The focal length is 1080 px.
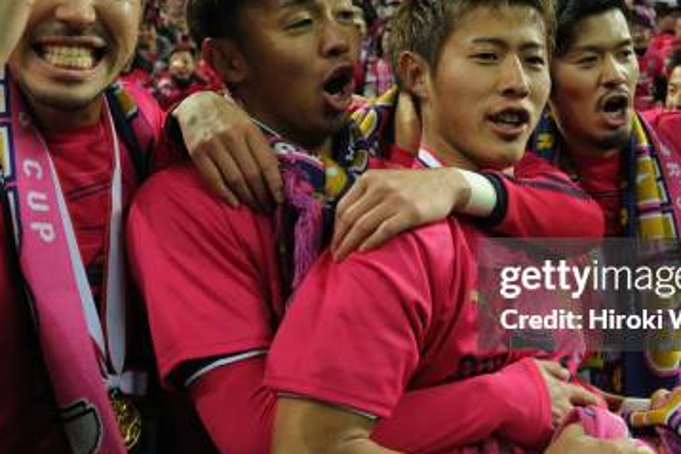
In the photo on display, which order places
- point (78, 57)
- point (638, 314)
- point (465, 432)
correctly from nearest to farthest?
point (465, 432) → point (78, 57) → point (638, 314)

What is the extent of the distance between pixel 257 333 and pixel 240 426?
5.5 inches

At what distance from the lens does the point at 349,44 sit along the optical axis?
2.04m

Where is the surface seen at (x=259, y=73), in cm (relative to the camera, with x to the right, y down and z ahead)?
(-15, -29, 203)

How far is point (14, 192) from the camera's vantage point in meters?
1.72

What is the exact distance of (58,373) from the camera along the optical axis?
1654 millimetres

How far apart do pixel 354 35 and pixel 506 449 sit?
878mm

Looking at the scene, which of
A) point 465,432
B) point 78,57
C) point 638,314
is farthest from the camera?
point 638,314

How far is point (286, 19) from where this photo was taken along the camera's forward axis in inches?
79.2

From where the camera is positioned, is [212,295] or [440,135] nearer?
[212,295]

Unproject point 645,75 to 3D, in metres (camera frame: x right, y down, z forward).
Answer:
(2.94, -1.46, 10.22)

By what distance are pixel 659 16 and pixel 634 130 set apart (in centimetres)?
1326

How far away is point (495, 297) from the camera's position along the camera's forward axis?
64.4 inches

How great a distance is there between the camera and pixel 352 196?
159 cm

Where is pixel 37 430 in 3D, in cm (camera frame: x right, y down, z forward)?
(-50, 33, 180)

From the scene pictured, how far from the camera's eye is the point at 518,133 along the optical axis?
1.90 m

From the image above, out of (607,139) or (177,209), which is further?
(607,139)

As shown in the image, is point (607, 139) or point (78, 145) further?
point (607, 139)

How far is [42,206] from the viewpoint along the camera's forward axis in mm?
1729

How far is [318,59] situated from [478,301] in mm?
631

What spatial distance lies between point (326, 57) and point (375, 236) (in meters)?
0.60

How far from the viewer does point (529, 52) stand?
191cm

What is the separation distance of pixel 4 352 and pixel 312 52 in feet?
2.49
